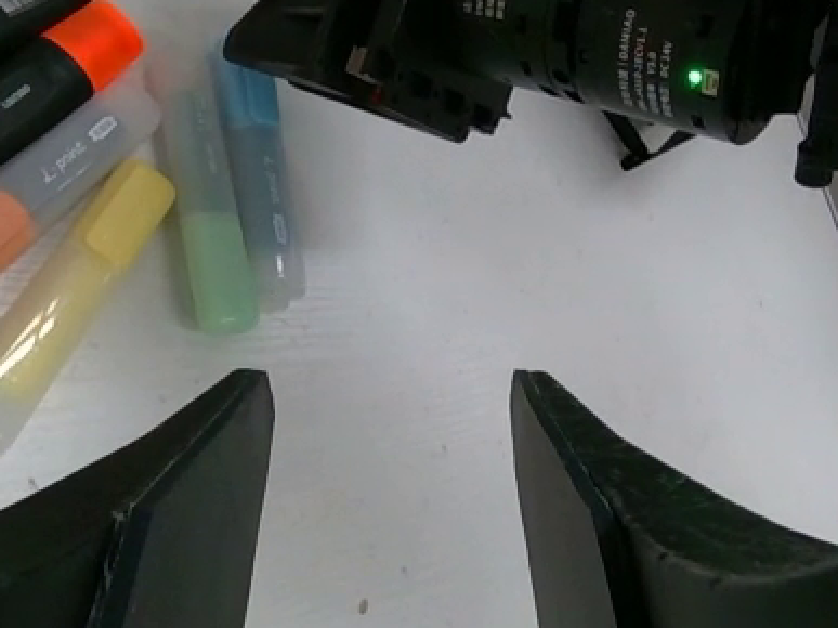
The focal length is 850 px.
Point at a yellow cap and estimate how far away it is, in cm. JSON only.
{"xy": [135, 200], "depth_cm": 30.2}
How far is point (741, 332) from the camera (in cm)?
57.3
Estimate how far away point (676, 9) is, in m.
0.219
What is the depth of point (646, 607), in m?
0.061
